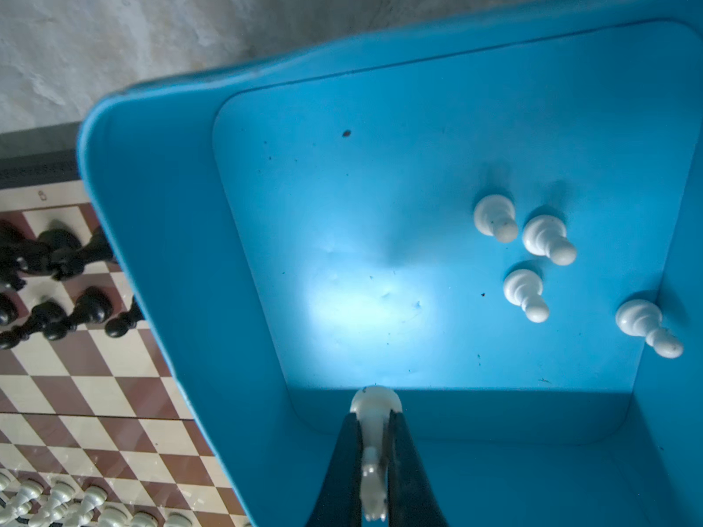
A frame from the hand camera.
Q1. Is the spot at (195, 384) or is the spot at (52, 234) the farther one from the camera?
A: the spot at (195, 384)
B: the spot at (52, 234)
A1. B

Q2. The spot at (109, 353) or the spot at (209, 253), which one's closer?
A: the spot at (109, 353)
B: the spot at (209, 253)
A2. B

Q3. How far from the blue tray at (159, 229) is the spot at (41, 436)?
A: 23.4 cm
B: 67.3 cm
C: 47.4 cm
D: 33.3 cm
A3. A

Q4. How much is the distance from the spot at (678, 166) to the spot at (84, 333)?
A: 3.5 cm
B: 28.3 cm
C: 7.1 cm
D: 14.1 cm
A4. B

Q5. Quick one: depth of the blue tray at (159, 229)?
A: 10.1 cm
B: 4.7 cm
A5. A

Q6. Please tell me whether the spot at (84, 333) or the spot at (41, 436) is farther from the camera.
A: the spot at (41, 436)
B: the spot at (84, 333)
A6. A

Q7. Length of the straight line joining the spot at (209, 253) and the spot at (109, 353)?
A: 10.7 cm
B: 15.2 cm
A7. A

